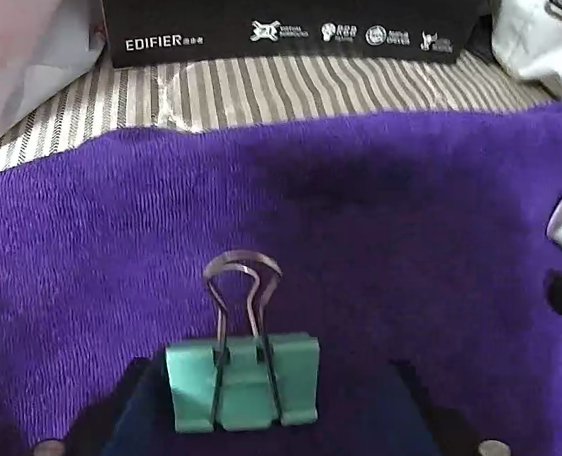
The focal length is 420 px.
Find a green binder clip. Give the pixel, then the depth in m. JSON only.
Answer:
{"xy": [242, 382], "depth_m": 0.107}

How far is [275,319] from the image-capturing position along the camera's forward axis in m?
0.132

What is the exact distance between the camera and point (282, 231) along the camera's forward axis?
146 millimetres

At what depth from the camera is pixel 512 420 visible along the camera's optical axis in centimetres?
12.1

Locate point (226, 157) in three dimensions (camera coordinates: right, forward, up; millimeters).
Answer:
(-17, 132, 22)

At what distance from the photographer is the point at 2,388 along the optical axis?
0.101 metres

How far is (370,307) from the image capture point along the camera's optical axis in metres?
0.139

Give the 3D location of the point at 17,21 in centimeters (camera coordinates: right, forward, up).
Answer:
(-10.7, 13.4, 8.7)

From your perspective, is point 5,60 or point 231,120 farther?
point 231,120

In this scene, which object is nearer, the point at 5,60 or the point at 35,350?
the point at 35,350

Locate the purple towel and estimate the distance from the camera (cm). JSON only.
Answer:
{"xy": [347, 208], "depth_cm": 15.4}

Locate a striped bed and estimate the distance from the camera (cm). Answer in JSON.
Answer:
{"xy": [278, 84], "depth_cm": 20.9}

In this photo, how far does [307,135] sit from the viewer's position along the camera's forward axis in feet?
0.450

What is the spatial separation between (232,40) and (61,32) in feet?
0.285

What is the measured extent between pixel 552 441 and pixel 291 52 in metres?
0.222

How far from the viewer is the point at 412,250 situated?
0.152 metres

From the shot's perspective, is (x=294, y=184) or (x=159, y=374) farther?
(x=294, y=184)

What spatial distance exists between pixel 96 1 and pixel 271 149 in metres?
0.129

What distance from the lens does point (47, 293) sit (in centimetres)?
11.9

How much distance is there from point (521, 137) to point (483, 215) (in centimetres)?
4.1
